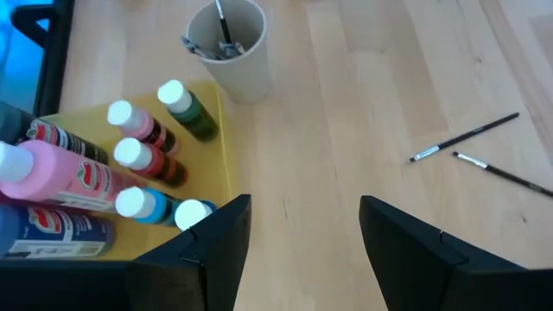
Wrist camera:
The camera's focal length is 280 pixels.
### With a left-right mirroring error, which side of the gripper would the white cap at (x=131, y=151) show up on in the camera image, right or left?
Right

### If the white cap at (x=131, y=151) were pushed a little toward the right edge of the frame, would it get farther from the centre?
No

